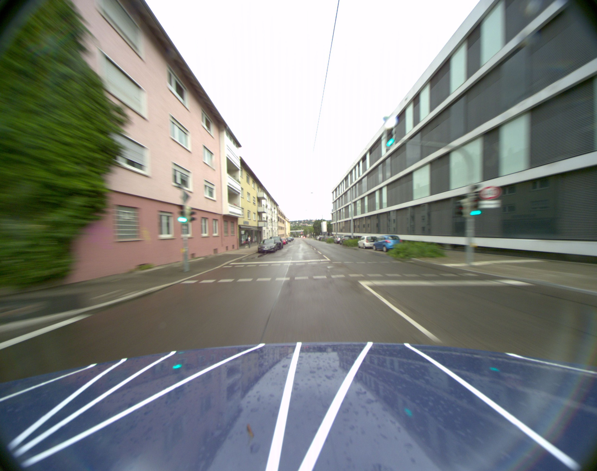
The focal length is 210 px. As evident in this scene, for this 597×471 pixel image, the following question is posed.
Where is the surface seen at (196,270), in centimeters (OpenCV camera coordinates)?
(-541, 170, 1098)

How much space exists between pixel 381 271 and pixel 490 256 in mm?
9036

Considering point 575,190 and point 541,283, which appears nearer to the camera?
point 541,283

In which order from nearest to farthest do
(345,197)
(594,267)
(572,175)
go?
(594,267), (572,175), (345,197)

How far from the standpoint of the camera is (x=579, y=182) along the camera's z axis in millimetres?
8923

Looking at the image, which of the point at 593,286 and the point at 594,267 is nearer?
the point at 593,286

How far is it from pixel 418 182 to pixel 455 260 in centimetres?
1128

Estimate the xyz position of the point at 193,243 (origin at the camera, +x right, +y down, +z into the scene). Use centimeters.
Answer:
(-748, 41, 1481)

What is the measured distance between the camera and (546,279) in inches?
279

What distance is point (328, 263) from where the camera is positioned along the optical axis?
12.6 metres

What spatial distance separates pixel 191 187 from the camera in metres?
14.7

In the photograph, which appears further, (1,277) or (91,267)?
(91,267)

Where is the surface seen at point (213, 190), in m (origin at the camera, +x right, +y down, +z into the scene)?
(-7.62, -4.19, 18.62)

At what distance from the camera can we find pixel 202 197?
16.2m

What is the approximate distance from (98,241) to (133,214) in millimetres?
2152

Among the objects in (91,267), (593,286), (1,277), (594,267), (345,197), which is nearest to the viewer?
(1,277)

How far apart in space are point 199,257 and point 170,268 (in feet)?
14.8

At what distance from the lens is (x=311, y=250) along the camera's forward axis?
79.6 ft

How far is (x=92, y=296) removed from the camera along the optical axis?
6040mm

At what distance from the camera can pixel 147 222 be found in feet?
33.9

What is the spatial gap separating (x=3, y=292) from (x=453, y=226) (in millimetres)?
22552

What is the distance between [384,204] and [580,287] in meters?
24.5

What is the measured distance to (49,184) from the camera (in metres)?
6.15
